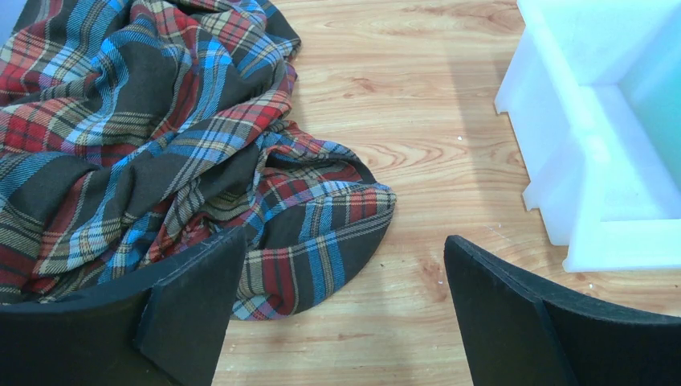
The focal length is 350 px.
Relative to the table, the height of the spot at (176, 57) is 7cm.
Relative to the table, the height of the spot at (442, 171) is 0cm.
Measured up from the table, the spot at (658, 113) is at 2cm.
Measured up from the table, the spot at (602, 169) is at 7cm.
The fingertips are 8cm off the table.
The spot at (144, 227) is 6cm above the table.
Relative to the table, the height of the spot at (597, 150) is 8cm.
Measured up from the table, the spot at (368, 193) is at 3cm.
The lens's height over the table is 22cm.
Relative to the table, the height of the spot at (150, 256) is 5cm.
